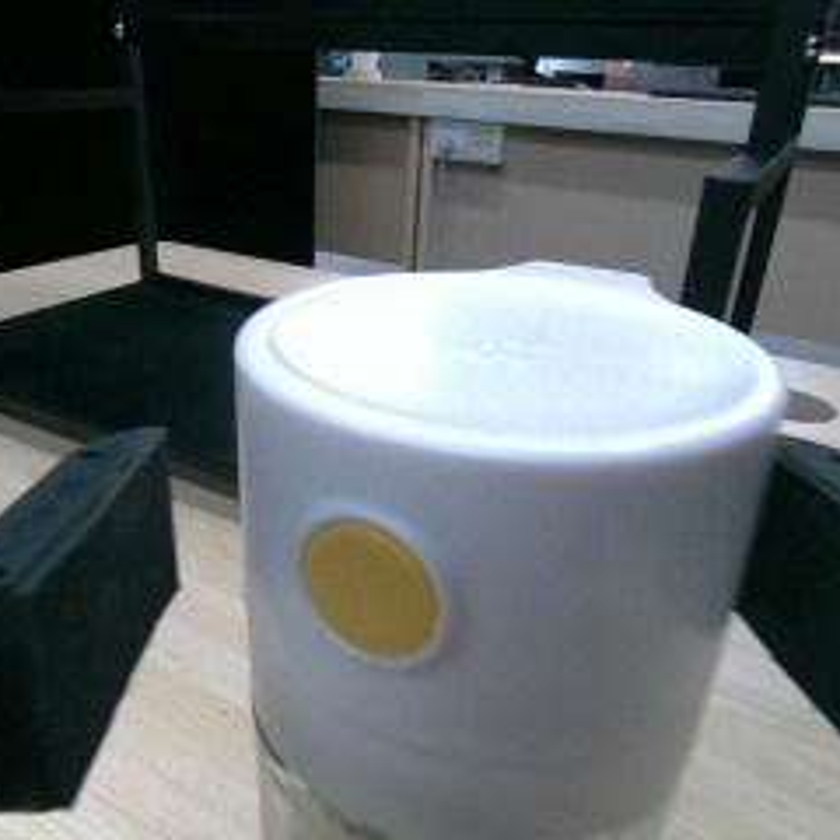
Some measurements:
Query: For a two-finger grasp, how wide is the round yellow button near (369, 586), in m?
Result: Around 0.014 meters across.
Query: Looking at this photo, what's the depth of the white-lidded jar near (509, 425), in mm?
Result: 63 millimeters.
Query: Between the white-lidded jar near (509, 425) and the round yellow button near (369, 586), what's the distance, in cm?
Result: Best guess: 1.9 centimeters.
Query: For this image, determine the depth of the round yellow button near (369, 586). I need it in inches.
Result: Looks like 2.7 inches.
